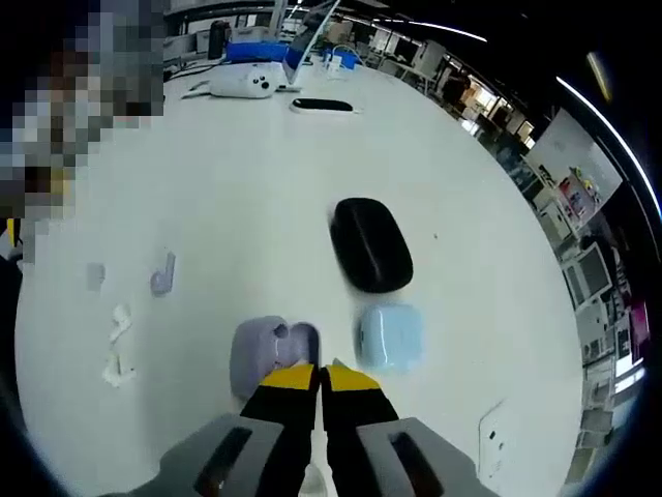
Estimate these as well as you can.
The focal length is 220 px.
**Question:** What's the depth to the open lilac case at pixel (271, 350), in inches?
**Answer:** 4.5in

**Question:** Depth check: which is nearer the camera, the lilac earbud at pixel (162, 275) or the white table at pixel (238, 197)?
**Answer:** the lilac earbud

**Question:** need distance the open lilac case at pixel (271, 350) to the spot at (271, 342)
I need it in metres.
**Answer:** 0.005m

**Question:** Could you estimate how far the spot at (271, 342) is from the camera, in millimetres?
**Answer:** 118mm

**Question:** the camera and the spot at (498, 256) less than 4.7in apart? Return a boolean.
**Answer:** false

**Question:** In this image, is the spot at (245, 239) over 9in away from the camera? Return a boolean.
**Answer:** false

